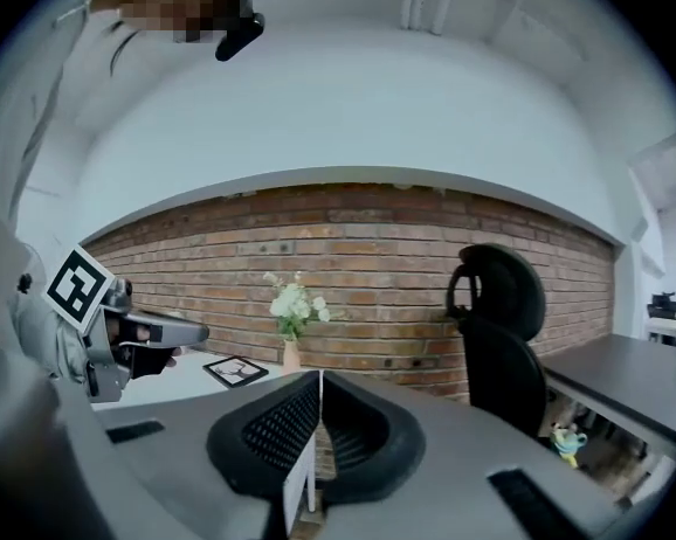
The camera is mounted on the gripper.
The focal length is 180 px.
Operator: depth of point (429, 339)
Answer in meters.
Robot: 0.570 m.
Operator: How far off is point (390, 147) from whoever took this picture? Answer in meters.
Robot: 0.498 m.
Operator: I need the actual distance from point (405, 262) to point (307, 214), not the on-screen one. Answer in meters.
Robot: 0.394 m.
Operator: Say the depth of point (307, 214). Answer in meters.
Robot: 0.638 m.
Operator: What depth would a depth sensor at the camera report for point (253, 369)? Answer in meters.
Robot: 0.516 m.
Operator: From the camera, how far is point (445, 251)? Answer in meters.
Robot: 0.598 m.
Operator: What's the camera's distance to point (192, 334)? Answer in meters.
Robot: 0.165 m.
